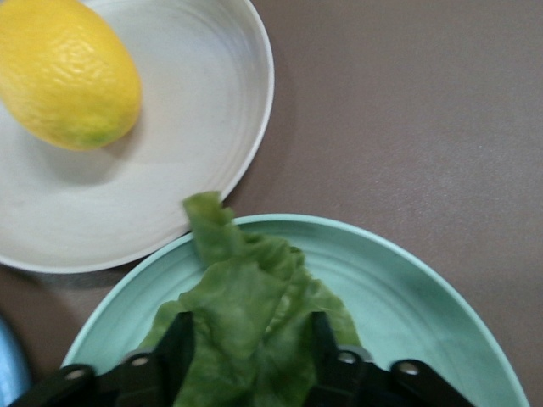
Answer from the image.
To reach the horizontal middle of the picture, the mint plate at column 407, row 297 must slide left.
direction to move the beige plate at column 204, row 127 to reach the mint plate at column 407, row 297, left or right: right
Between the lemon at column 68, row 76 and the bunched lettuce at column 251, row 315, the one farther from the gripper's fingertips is the lemon.
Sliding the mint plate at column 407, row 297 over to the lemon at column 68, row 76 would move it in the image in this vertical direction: up.
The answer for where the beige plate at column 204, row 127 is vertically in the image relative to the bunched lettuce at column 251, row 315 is up.
